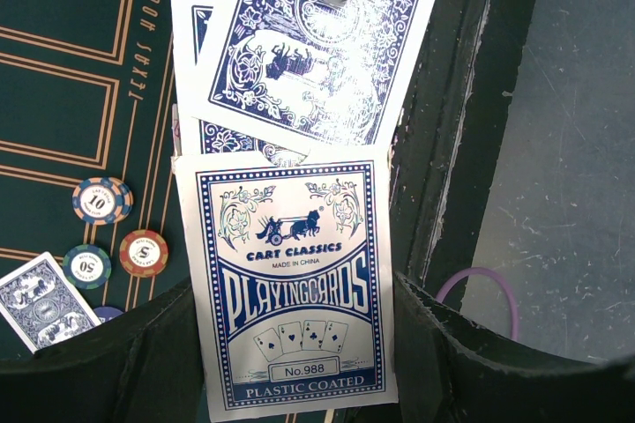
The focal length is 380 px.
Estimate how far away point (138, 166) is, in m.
0.336
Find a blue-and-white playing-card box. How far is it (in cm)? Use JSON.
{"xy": [288, 244], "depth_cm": 11.6}
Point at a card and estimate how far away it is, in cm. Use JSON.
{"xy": [44, 308], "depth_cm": 33.5}
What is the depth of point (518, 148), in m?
0.389
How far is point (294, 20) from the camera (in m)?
0.111
